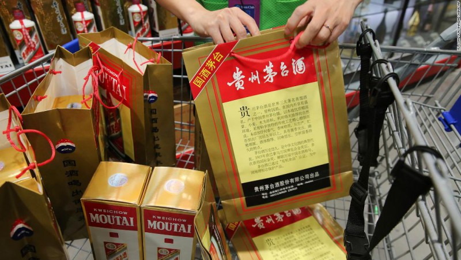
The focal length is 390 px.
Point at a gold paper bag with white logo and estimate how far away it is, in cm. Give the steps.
Pixel: (271, 122)
Endpoints: (242, 39), (301, 205)
Apparent size = sqrt((301 - 242)^2 + (205 - 39)^2) = 176 px
Physical size: about 27.8 cm
Depth = focal length * physical size / apparent size = 390 * 27.8 / 176 = 61.6 cm
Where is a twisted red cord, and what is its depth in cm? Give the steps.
Pixel: (280, 57)
Endpoints: (230, 56), (328, 44)
Apparent size = sqrt((328 - 230)^2 + (56 - 44)^2) = 99 px
Physical size: about 14.8 cm
Depth = focal length * physical size / apparent size = 390 * 14.8 / 99 = 58.3 cm
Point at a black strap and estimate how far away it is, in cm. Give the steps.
Pixel: (363, 95)
Endpoints: (361, 164), (366, 29)
Apparent size = sqrt((366 - 361)^2 + (164 - 29)^2) = 135 px
Physical size: about 21.5 cm
Depth = focal length * physical size / apparent size = 390 * 21.5 / 135 = 62.1 cm
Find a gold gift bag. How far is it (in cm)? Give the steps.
Pixel: (67, 135)
Endpoints: (62, 48), (69, 239)
Apparent size = sqrt((69 - 62)^2 + (239 - 48)^2) = 191 px
Physical size: about 30.8 cm
Depth = focal length * physical size / apparent size = 390 * 30.8 / 191 = 62.9 cm
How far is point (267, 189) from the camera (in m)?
0.642
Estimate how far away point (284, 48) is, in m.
0.590
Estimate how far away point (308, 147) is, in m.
0.637
